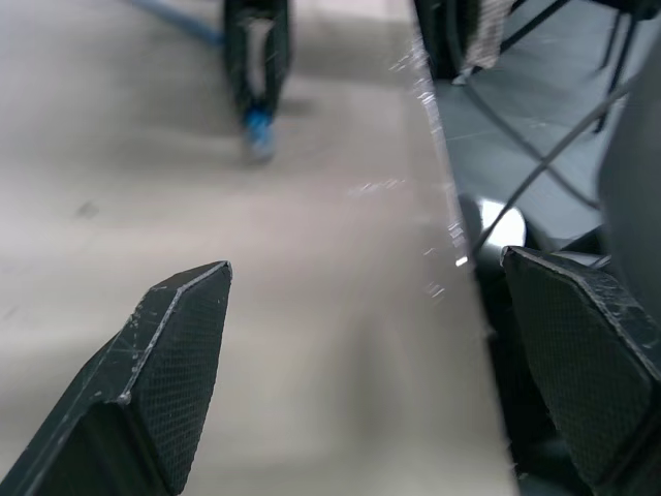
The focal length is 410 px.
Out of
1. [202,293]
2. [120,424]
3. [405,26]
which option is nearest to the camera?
[120,424]

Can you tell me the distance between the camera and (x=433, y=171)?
0.22m

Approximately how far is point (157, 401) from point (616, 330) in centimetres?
7.2

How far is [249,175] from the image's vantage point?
7.79 inches

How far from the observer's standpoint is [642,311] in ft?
0.21

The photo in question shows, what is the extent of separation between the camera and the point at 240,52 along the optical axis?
216 mm

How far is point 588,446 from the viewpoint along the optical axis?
0.222 feet

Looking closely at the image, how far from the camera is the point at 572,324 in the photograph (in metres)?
0.07

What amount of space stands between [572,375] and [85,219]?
0.18m

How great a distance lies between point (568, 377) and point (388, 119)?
0.19 meters

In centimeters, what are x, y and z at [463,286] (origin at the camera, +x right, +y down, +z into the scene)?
(5.8, 1.6, 17.9)

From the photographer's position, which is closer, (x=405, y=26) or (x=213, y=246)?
(x=213, y=246)

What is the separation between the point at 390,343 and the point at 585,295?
0.302 ft

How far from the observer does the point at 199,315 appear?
0.08 meters

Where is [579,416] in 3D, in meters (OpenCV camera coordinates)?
(0.043, 0.029, 0.070)

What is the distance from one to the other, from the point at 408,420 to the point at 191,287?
95 mm

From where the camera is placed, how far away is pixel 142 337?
0.209ft

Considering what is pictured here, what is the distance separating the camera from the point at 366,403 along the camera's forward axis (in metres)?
0.14

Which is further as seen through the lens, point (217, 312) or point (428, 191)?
point (428, 191)

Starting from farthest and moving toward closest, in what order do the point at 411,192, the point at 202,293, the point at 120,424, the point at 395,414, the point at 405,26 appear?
the point at 405,26, the point at 411,192, the point at 395,414, the point at 202,293, the point at 120,424

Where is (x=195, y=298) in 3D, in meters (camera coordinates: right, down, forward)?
(-0.026, 0.009, 0.078)

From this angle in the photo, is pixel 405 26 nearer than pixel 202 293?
No
